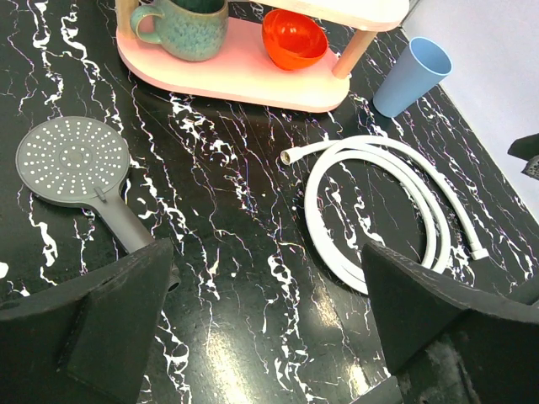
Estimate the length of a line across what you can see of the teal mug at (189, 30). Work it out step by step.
True size ≈ 12.5 cm
Edges: (133, 30), (226, 30)
Size in pixels = 226 - 133 = 93 px
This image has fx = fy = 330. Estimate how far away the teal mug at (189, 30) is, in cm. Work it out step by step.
Depth = focal length × true size / size in pixels = 330 × 12.5 / 93 = 44.4 cm
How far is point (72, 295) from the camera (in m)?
0.076
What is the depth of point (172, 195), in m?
0.432
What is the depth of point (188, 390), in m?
0.346
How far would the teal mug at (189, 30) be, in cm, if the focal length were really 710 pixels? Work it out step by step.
Depth = focal length × true size / size in pixels = 710 × 12.5 / 93 = 95.4 cm
